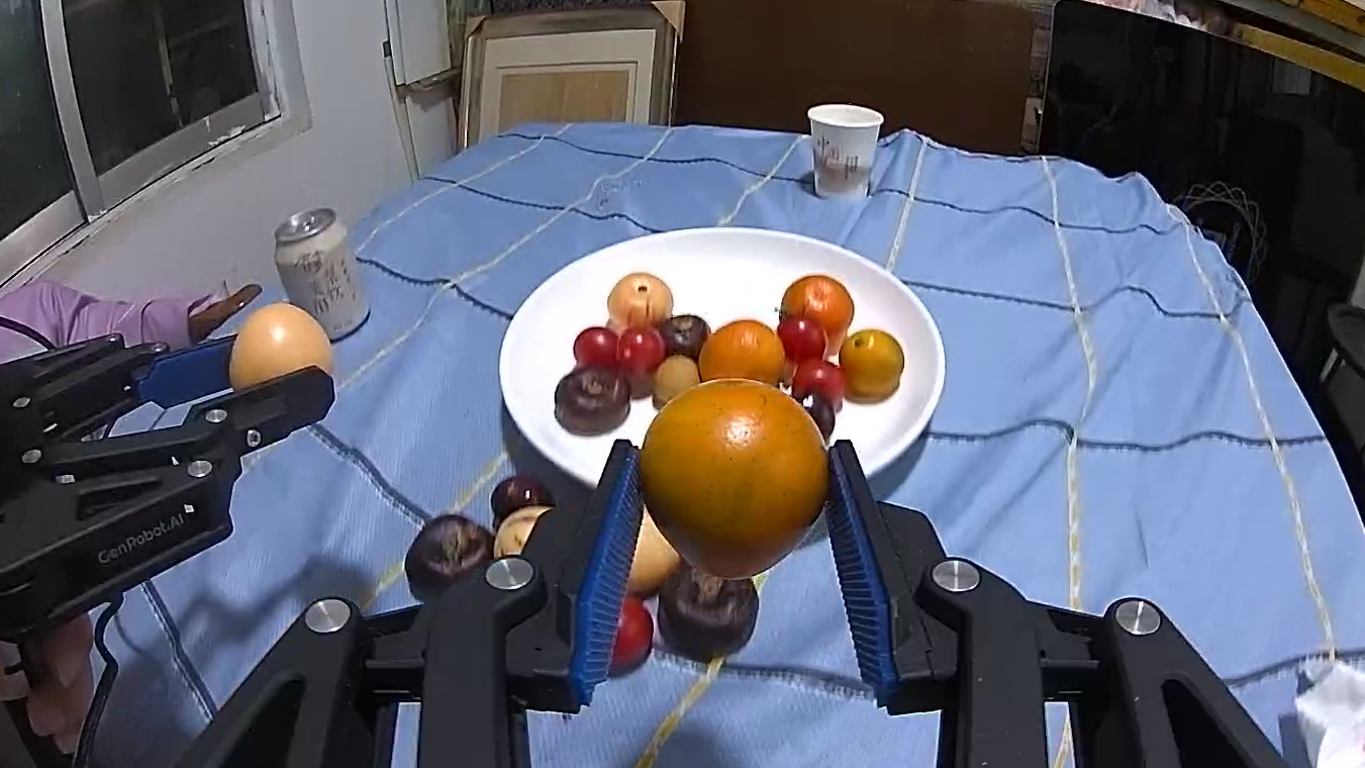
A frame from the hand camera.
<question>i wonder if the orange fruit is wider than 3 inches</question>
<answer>no</answer>
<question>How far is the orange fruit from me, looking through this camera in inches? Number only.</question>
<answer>4.1</answer>
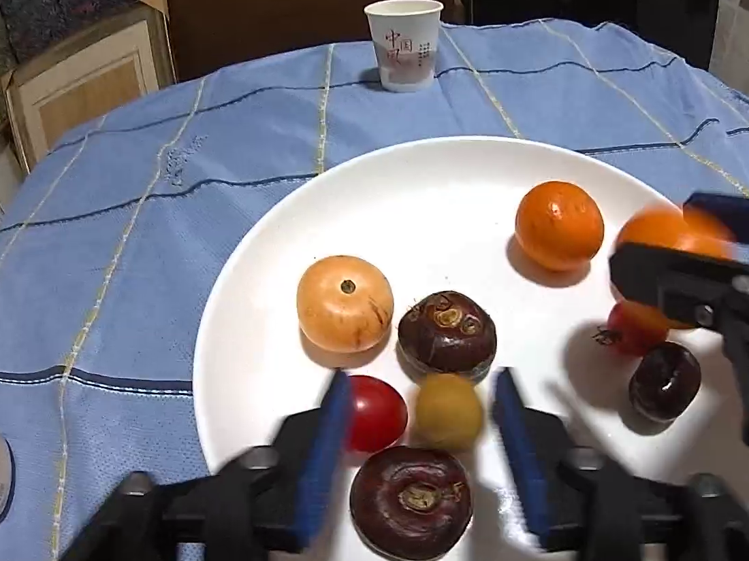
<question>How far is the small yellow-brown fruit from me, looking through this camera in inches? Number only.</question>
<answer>5.1</answer>
